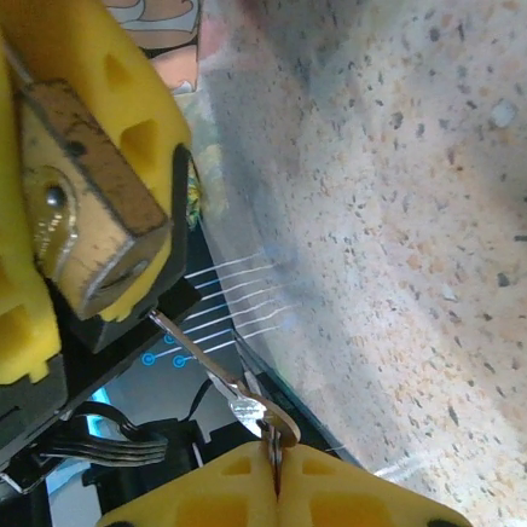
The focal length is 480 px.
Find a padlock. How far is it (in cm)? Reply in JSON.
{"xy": [84, 206], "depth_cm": 6.2}
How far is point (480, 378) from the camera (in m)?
0.101
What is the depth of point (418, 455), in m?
0.151
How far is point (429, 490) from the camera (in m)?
0.152
